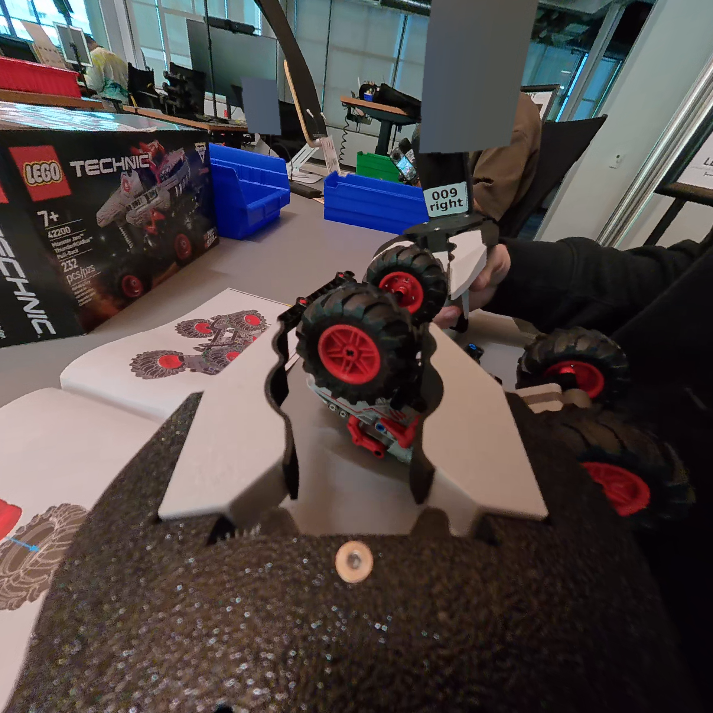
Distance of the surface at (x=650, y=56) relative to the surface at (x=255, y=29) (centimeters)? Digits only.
546.8
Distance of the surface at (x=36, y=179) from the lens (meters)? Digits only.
0.196
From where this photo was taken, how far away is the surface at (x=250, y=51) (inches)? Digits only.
186.4
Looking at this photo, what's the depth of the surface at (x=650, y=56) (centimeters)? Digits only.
258.1
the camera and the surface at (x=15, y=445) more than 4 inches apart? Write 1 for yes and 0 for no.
1
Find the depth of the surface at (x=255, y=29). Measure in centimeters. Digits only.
485.3
